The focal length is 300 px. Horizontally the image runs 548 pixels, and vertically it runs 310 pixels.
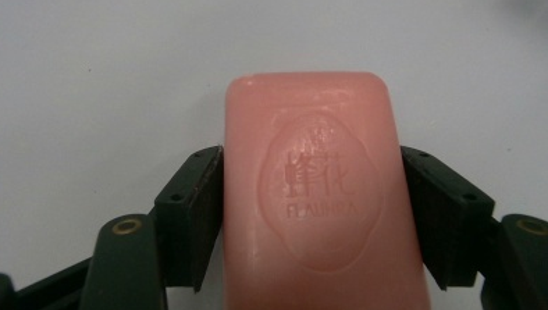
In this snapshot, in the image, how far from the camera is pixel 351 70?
12.7cm

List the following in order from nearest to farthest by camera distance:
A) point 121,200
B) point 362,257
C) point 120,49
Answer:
point 362,257, point 121,200, point 120,49

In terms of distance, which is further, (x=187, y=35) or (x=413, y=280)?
(x=187, y=35)

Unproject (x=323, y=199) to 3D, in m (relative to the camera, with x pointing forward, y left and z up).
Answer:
(0.074, -0.012, -0.011)

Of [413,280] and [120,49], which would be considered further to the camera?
[120,49]

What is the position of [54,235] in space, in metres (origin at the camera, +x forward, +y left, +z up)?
(0.103, 0.075, -0.027)

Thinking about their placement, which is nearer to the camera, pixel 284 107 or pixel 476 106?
pixel 284 107

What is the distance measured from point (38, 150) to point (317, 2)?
0.132 metres

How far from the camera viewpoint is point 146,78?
12.4 cm

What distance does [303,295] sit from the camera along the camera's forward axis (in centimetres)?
6.8

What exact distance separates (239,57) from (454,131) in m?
0.093

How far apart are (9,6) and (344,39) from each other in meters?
0.151

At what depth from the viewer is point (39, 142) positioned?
4.47 inches

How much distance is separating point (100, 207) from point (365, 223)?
8.9cm

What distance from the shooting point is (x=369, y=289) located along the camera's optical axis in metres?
0.070

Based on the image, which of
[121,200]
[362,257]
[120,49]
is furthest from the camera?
[120,49]

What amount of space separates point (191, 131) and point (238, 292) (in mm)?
66

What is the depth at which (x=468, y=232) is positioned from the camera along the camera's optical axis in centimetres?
6.6

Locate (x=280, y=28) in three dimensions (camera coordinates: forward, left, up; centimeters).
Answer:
(13.4, -0.3, 5.7)

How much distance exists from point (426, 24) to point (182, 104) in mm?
115

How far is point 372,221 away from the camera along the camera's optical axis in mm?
74

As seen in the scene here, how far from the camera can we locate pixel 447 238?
6.9 centimetres

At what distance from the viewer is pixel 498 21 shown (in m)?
0.139
